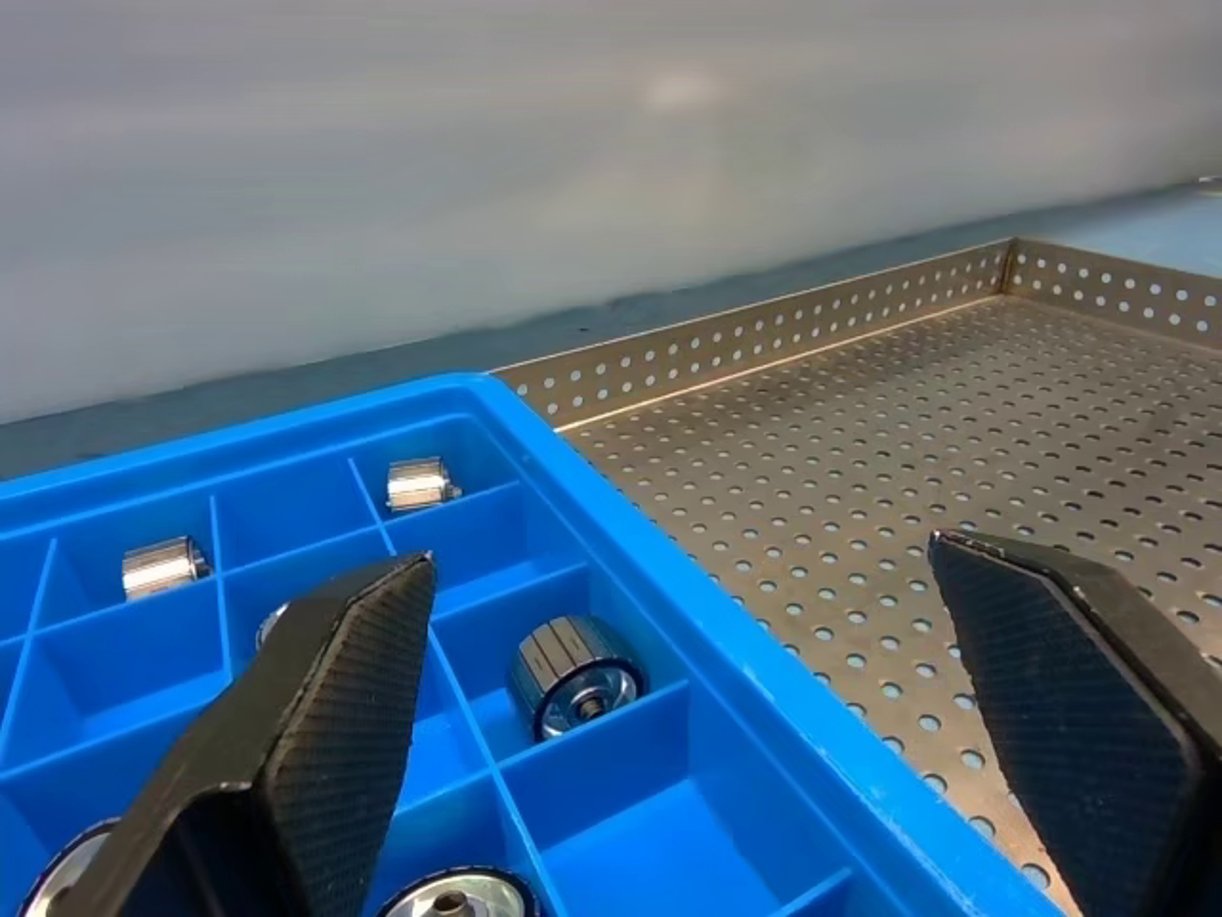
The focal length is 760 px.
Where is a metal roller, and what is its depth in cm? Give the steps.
Location: (575, 669)
Endpoints: (515, 699), (625, 644)
Span in the image = √((625 − 515)² + (699 − 644)²) = 123 px
Actual span ≈ 3.4 cm
Distance = focal length × actual span ÷ span in the image = 760 × 3.4 ÷ 123 = 21.0 cm
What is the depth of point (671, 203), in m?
0.550
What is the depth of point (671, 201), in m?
0.549
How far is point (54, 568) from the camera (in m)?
0.232
